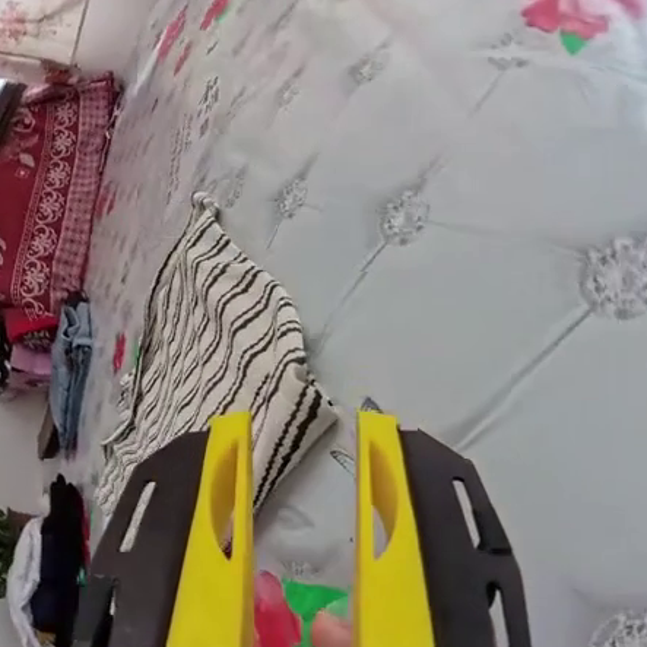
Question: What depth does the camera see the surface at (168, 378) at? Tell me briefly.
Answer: 59.5 cm.

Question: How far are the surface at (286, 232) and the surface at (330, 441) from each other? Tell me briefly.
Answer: Close to 22.0 cm.

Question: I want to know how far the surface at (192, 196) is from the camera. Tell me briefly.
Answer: About 68.1 cm.

